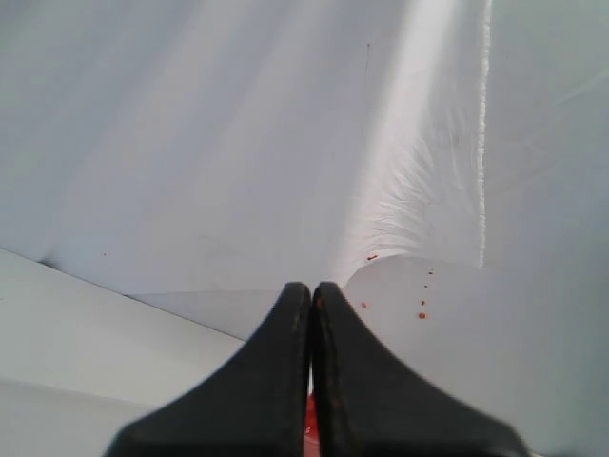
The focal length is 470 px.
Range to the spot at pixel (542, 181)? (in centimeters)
55.7 cm.
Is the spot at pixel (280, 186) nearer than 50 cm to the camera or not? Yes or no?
No.
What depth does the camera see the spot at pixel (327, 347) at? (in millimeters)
86 mm.
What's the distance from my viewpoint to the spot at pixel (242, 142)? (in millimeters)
658 mm.
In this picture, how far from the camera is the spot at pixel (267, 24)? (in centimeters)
59.4 cm.
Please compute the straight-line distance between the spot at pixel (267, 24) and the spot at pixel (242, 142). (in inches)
6.2 in.
